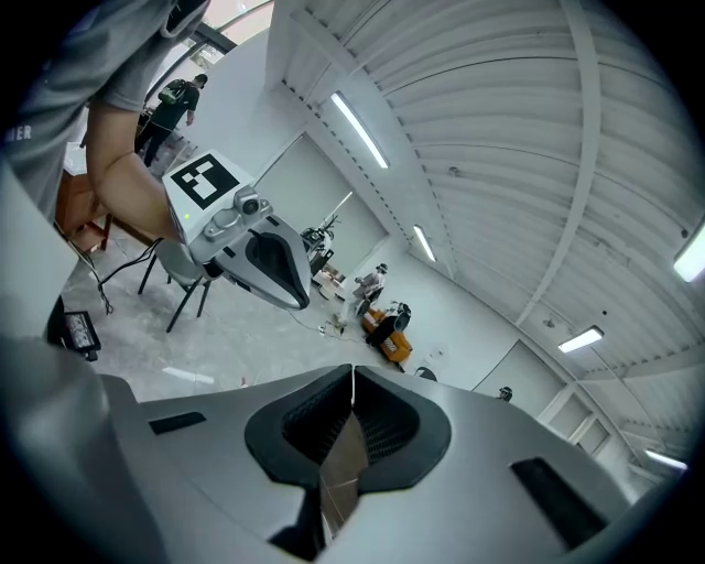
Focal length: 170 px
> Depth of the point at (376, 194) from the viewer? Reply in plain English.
Roughly 372cm from the viewpoint.
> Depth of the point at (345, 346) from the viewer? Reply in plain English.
Roughly 276cm from the viewpoint.
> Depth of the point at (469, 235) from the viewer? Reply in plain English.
Roughly 226cm from the viewpoint.
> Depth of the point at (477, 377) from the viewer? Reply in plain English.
Roughly 275cm from the viewpoint.
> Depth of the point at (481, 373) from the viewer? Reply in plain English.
Roughly 273cm from the viewpoint.
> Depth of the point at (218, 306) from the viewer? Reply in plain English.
Roughly 137cm from the viewpoint.
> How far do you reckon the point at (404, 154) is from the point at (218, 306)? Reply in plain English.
Best guess: 287cm.
